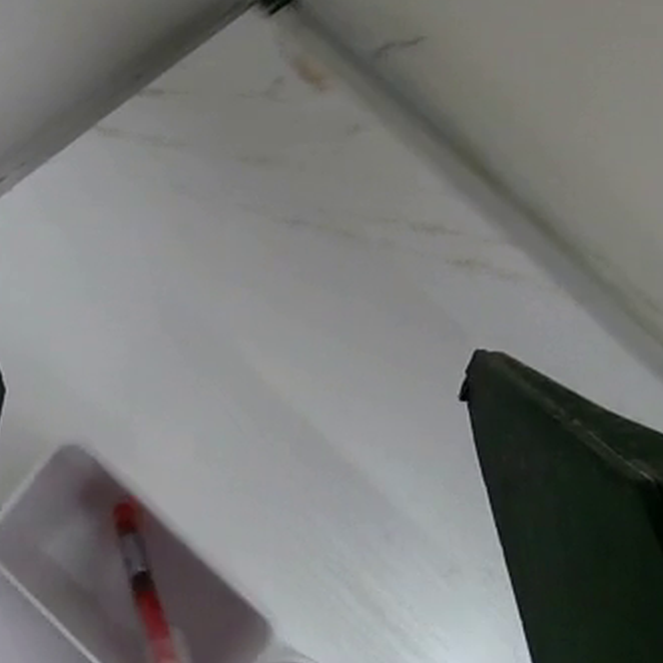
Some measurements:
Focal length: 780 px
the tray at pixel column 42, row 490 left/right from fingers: Left by 0.072 meters
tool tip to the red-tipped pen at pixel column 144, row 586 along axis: 0.016 meters
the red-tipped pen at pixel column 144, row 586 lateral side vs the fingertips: Left
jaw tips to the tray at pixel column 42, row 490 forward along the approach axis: 0.035 meters
